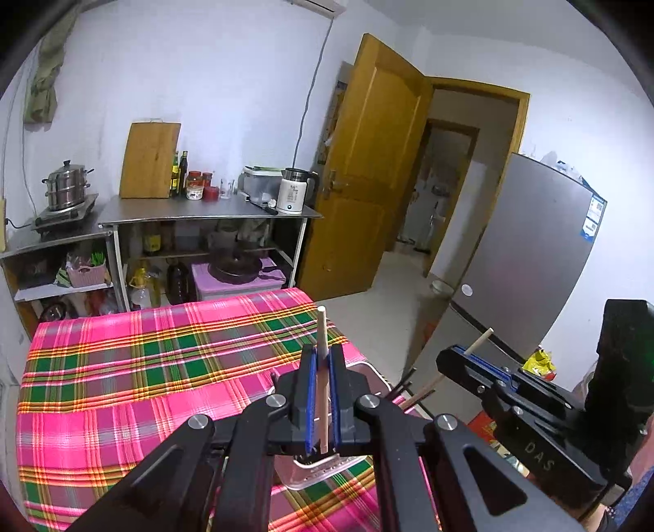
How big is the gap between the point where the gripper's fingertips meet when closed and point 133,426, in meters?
0.368

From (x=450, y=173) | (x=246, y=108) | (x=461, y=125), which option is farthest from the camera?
(x=450, y=173)

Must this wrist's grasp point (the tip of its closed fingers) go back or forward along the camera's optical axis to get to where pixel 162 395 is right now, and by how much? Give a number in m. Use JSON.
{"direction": "forward", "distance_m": 0.195}

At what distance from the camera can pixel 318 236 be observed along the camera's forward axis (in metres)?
1.613

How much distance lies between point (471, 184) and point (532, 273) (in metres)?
2.126

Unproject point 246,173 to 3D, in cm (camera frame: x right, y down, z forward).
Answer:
(-45.9, -66.4, 133.0)

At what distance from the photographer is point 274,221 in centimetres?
177.9

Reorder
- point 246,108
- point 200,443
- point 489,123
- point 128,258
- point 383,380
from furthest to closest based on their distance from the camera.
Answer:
point 489,123, point 246,108, point 128,258, point 383,380, point 200,443

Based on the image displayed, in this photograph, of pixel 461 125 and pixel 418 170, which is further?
pixel 418 170

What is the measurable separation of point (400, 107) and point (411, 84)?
22.5cm

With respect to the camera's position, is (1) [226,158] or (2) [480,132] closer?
(1) [226,158]

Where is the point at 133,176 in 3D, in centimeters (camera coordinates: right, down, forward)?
(-106.6, -61.5, 100.0)

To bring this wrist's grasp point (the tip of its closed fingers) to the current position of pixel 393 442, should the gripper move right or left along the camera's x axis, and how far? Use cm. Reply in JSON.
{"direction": "right", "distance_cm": 2.0}

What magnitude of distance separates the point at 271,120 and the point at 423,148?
2470mm

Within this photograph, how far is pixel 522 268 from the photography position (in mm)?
791

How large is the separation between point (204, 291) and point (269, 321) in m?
0.823

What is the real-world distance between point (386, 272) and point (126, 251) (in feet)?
8.335

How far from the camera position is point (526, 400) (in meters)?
0.095

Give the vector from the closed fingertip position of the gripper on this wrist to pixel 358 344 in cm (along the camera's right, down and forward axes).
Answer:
(23.1, 36.3, 154.0)

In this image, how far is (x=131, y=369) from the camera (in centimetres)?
33.9

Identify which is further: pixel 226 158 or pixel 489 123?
pixel 489 123

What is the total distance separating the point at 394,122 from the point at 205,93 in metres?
1.252

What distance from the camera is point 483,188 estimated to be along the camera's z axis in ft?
7.341

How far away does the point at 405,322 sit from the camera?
204.3 cm

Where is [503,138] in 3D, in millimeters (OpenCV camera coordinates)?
(1947, -1601, 1854)

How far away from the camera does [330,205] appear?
153.5 cm

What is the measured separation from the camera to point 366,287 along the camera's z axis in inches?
90.85
